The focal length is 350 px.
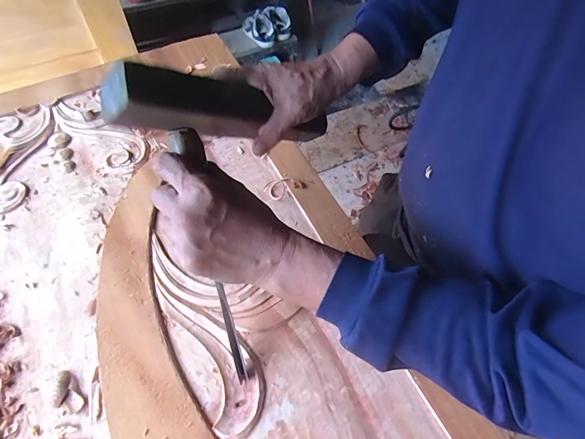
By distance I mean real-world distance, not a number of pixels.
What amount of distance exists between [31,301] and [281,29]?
169.5 centimetres

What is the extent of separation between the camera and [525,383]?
0.254 m

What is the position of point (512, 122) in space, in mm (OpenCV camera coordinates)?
(157, -69, 259)

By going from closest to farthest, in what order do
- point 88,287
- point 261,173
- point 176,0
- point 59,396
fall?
point 59,396 < point 88,287 < point 261,173 < point 176,0

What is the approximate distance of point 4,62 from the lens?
1.024 metres

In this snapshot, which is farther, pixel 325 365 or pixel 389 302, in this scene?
pixel 325 365

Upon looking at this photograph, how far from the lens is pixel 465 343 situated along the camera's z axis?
27.4cm

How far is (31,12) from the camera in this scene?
0.966 m

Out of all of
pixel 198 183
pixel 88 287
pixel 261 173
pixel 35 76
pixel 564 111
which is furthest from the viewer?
pixel 35 76

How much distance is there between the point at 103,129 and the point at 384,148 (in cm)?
142.1

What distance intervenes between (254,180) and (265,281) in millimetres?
189

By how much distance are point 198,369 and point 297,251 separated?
0.162 m

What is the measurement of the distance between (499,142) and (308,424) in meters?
0.293

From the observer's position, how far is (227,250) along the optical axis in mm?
291

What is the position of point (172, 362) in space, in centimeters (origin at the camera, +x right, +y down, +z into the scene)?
(-12.0, 14.3, 34.5)

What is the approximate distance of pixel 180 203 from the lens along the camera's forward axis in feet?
0.925

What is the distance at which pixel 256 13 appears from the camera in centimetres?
168.1

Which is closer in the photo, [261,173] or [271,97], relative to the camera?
[271,97]

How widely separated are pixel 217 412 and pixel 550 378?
0.879 ft

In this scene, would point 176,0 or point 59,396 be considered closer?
point 59,396

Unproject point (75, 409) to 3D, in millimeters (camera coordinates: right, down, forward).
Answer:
(-204, 179, 320)

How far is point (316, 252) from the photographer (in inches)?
12.14

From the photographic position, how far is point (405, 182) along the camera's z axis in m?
0.416
